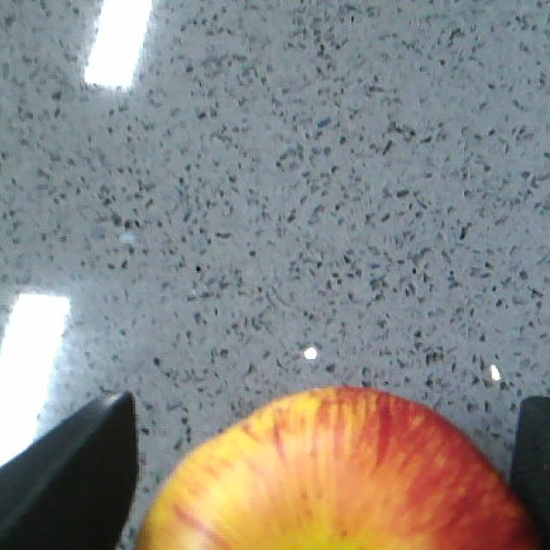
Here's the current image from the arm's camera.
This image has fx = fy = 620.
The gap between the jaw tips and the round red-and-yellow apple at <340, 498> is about 1.1 inches.
